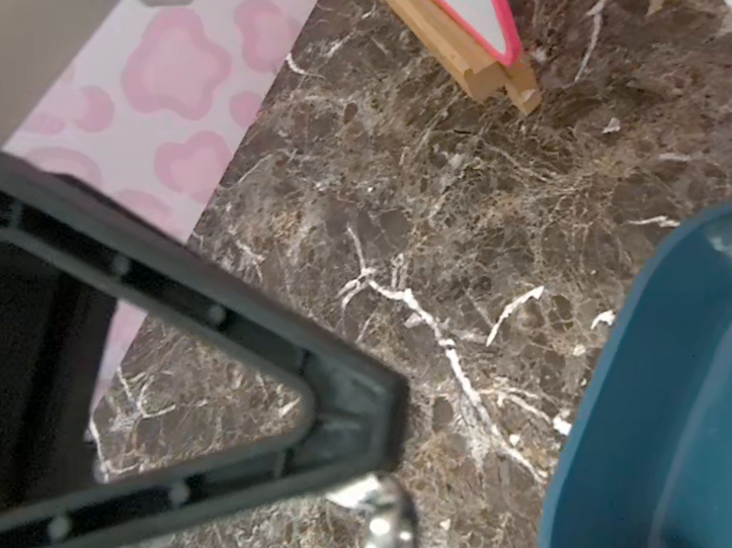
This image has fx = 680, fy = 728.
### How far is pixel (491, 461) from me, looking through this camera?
approximately 33.8 cm

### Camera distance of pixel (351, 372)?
approximately 11.4 cm

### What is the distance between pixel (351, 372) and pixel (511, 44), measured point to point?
approximately 24.7 cm

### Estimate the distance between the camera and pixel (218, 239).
approximately 61.2 cm

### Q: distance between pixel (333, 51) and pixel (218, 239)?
approximately 17.2 cm

